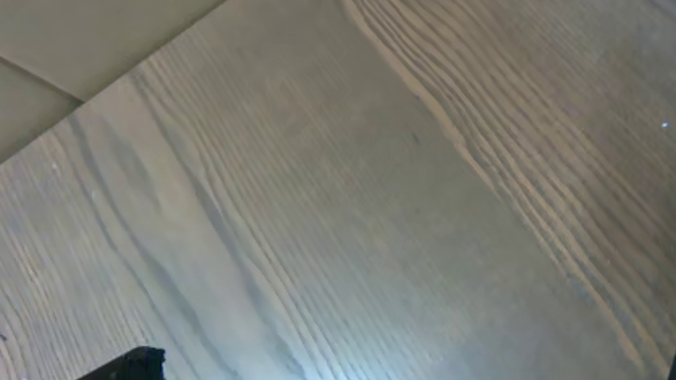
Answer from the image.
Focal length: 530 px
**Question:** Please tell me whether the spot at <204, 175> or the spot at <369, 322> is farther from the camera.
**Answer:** the spot at <204, 175>

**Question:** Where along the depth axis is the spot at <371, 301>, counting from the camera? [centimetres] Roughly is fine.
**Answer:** roughly 39 cm

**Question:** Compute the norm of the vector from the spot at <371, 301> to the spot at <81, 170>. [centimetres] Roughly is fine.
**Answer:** roughly 29 cm

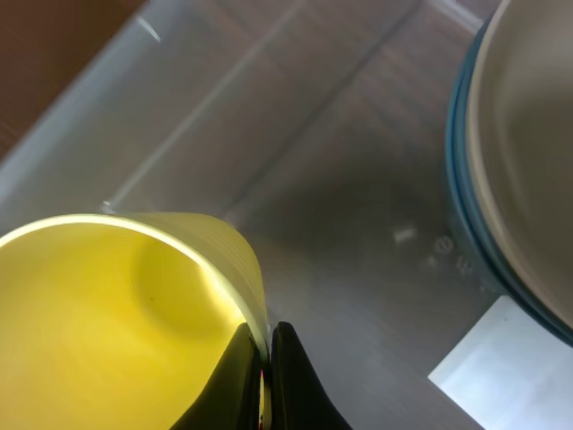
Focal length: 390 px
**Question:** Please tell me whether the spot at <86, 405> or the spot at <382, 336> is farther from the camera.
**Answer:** the spot at <382, 336>

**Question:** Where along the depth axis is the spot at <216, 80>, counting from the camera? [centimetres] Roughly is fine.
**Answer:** roughly 24 cm

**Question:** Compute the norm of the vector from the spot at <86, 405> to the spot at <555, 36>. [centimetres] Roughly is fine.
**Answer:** roughly 24 cm

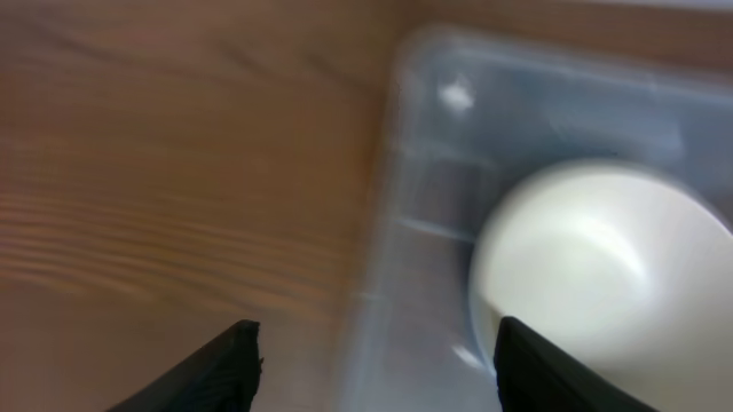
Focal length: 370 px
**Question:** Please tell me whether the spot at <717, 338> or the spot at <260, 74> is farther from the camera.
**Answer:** the spot at <260, 74>

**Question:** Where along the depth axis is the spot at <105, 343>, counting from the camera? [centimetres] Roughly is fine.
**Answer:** roughly 32 cm

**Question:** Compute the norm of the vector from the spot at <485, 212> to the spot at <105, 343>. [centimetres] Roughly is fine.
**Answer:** roughly 36 cm

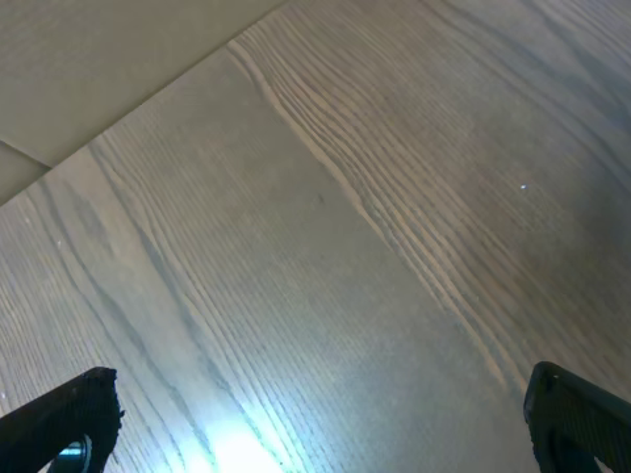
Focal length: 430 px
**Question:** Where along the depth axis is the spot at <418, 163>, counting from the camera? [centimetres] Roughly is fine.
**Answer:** roughly 41 cm

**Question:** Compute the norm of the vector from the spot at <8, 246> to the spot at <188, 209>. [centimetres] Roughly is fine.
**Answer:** roughly 21 cm

